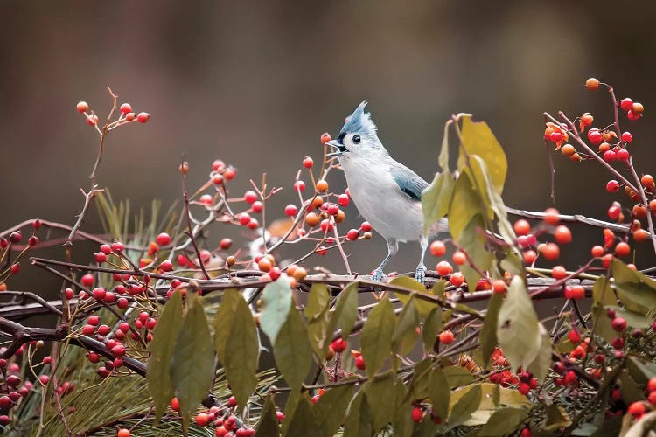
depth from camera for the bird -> approximately 27.2 in
